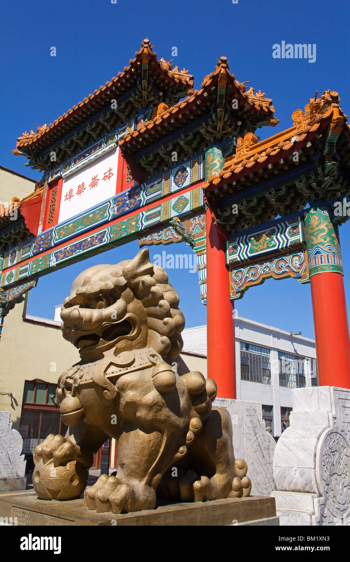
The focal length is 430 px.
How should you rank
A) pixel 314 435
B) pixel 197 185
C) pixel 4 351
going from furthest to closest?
pixel 4 351 > pixel 197 185 > pixel 314 435

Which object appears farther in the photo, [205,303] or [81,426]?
[205,303]

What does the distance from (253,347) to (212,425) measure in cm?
1788

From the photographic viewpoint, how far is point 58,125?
9.92 metres

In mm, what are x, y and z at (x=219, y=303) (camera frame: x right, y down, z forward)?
(629, 321, 5984)

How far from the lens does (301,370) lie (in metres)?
23.0

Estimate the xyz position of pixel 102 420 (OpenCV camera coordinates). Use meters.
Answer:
(-0.46, 0.89, 2.70)

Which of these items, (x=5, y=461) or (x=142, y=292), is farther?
(x=5, y=461)

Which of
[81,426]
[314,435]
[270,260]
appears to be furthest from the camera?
[270,260]

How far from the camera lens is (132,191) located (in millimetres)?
8016

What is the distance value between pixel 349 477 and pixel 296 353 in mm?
19280

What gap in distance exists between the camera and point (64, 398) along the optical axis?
2926mm

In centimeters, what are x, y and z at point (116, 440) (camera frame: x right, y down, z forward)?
(-39, 107, 286)

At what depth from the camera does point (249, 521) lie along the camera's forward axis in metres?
2.87

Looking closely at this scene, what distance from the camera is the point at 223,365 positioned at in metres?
5.72

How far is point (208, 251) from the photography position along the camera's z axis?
6.33 m

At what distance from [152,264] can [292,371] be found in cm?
2092

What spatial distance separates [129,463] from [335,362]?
306 centimetres

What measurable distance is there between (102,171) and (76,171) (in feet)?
3.53

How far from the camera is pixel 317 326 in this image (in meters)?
4.96

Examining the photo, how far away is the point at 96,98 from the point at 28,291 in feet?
15.8

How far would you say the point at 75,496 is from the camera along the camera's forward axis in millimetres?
2822

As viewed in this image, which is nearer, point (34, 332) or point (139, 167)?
point (139, 167)
